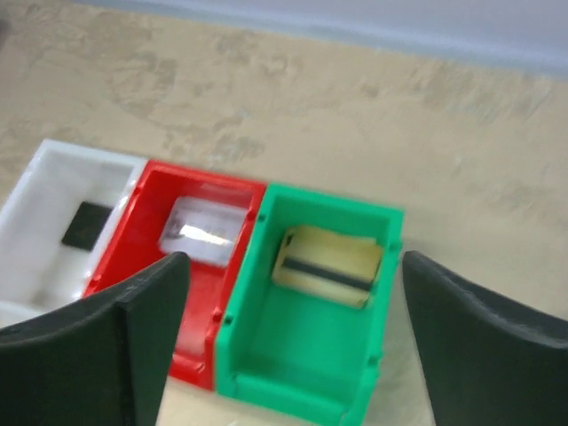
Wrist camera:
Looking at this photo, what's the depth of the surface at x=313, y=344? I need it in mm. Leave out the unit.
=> 357
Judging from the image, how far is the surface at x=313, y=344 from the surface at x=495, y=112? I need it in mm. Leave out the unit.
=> 332
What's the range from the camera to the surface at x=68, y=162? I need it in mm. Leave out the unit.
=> 403
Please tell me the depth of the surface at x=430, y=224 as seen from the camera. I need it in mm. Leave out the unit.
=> 390
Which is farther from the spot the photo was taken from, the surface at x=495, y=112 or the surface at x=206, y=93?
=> surface at x=206, y=93
